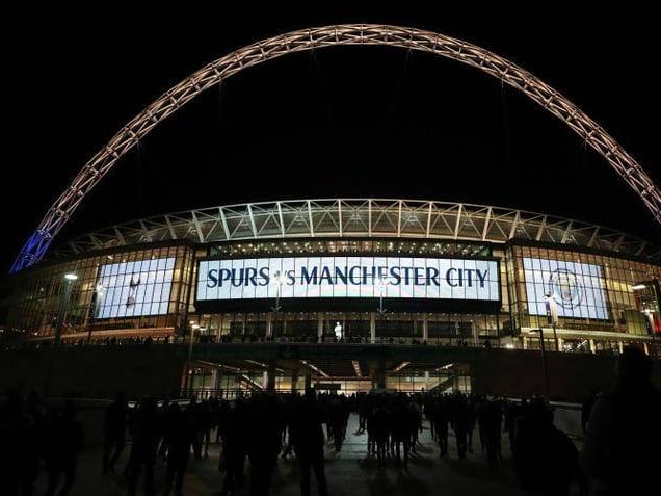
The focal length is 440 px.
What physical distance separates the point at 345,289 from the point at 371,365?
1193 centimetres

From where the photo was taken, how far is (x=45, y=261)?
73.0 metres

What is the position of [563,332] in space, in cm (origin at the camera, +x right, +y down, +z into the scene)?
(2965, 1075, 5364)

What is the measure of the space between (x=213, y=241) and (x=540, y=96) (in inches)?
1989

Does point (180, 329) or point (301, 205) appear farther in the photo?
point (301, 205)

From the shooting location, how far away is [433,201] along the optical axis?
63.4m

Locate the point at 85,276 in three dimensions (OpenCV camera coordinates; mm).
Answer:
(-35034, 4055, 67757)

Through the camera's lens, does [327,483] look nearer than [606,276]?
Yes

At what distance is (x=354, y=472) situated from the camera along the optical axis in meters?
12.5

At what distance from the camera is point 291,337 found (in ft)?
175

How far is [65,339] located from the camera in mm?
65202

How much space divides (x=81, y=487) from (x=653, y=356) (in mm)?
58678

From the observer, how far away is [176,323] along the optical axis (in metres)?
59.0

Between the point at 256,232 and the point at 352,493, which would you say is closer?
the point at 352,493

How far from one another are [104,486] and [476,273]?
50.1m

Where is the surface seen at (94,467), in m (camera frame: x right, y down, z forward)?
(-6.93, 6.48, 13.87)

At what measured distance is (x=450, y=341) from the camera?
5722cm

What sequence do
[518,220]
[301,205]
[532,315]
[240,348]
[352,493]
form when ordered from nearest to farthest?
[352,493] → [240,348] → [532,315] → [518,220] → [301,205]

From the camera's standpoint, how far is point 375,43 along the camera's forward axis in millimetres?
54594

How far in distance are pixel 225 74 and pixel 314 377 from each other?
4231 centimetres

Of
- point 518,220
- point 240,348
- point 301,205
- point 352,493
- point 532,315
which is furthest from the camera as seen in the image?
point 301,205

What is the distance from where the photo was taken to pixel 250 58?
6068cm

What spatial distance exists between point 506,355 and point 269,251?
110 feet
